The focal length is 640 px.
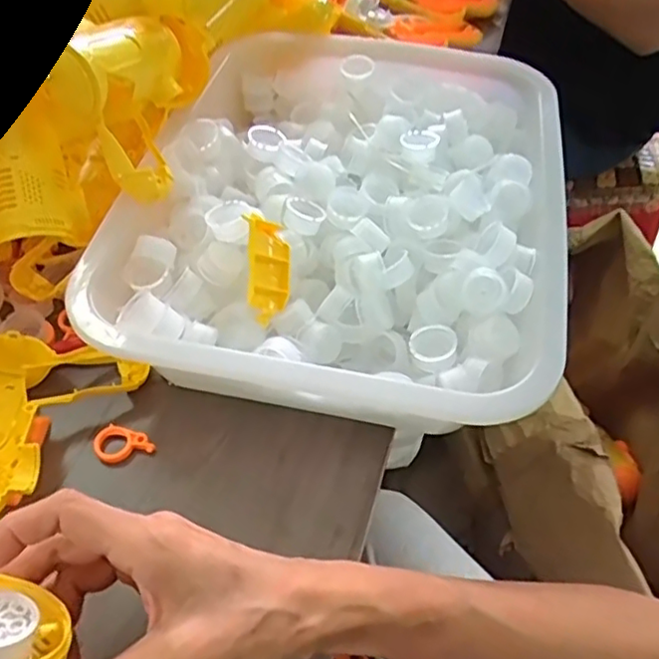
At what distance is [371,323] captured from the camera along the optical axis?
0.429 metres

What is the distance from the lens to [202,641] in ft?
0.819

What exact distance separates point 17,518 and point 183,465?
16.0cm

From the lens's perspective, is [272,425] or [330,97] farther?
[330,97]

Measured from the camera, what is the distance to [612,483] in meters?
0.581

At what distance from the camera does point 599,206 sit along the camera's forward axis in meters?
1.002

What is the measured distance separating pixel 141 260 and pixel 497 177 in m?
0.270

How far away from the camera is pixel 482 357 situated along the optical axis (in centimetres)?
39.6

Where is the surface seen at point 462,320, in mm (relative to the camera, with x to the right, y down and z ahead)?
(86, -6, 418)

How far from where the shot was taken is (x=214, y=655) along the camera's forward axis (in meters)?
0.250

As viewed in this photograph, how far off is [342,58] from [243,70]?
89 mm

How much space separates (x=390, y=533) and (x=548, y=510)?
16.4cm

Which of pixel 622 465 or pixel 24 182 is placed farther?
pixel 622 465

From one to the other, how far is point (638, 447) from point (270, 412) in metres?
0.534

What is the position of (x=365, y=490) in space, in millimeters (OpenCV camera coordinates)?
(23, 101, 406)

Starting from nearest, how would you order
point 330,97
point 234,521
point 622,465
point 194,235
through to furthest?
point 234,521
point 194,235
point 330,97
point 622,465

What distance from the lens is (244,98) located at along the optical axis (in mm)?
592

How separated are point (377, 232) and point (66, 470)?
263mm

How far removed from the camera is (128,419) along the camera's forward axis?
0.438 meters

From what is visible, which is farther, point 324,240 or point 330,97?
point 330,97

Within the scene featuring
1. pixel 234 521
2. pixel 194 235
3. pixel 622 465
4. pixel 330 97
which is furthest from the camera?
pixel 622 465

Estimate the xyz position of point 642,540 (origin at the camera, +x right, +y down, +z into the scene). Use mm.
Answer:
(323, 217, 664)

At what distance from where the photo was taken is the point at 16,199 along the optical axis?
0.433m
